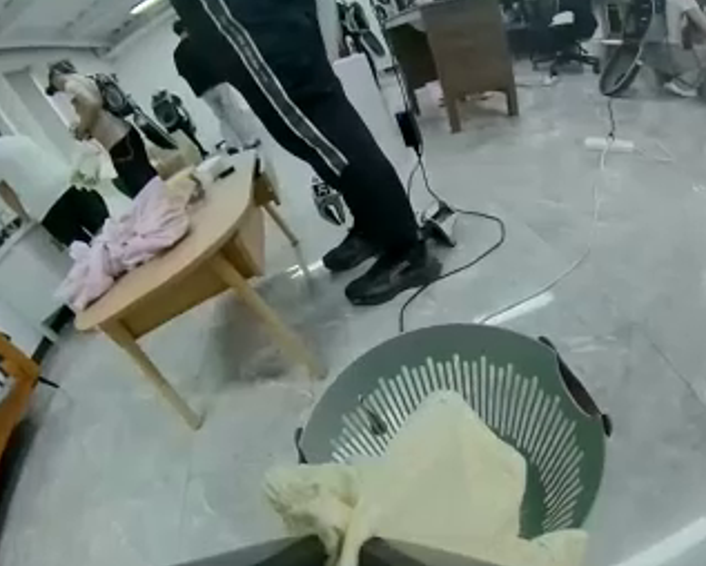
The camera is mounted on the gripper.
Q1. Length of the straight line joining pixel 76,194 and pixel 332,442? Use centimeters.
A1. about 265.0 cm

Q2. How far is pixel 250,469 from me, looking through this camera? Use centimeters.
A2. about 72.8 cm

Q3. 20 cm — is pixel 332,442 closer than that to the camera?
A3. nope

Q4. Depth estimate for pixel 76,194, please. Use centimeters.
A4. about 204.9 cm

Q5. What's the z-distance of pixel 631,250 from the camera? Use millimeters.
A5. about 870 mm

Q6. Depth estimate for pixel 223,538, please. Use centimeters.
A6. about 59.7 cm

